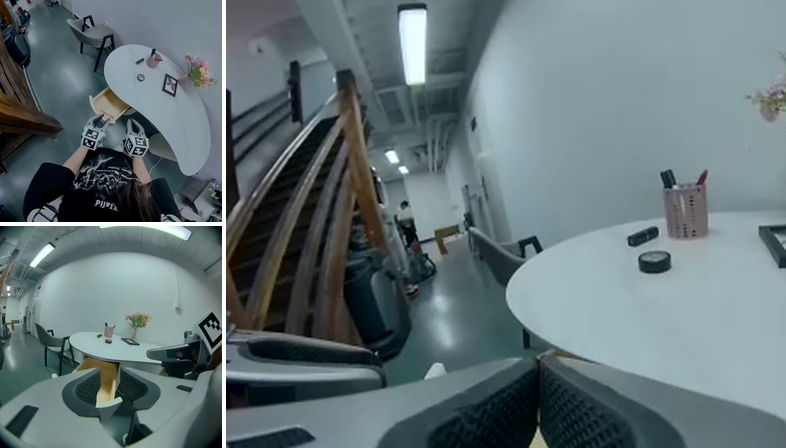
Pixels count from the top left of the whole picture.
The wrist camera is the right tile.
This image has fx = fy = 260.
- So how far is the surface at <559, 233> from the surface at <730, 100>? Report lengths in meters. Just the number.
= 1.22
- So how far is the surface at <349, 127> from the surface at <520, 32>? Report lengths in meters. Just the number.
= 1.74
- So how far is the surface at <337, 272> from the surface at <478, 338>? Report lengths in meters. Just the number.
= 1.04
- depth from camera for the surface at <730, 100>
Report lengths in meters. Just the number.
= 0.46
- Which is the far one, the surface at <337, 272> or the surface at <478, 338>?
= surface at <478, 338>
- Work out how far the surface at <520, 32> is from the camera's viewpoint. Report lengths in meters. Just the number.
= 1.41
